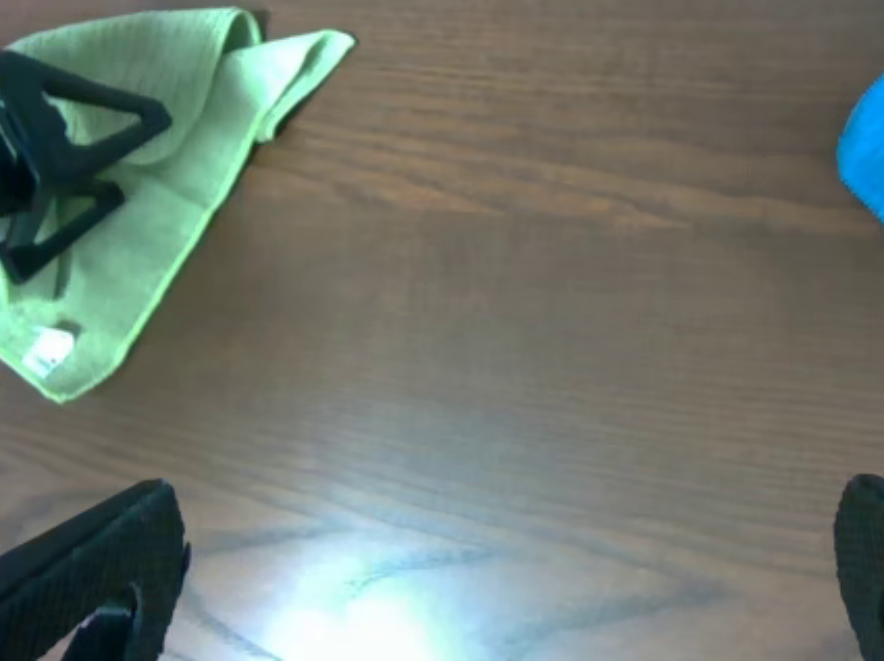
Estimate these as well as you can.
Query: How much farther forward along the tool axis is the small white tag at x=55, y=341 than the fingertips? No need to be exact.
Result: 29cm
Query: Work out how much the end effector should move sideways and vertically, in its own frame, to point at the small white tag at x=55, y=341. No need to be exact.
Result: 28cm left / 13cm down
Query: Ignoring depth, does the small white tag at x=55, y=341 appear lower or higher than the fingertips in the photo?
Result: higher
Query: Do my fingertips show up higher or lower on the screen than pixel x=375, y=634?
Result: higher
